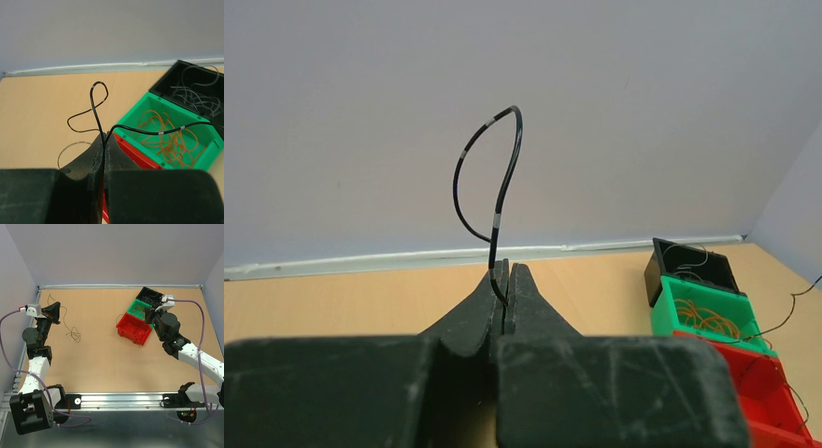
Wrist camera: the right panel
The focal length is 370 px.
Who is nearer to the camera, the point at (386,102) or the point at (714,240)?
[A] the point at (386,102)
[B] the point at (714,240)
A
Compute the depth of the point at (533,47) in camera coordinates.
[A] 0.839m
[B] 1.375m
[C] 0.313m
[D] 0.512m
D
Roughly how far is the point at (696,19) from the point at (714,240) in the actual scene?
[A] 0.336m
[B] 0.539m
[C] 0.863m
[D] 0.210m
B
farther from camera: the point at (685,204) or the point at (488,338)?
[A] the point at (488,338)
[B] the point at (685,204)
B
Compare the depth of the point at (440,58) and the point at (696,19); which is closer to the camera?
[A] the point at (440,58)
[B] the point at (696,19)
A
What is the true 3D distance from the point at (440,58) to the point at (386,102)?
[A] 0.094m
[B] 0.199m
A
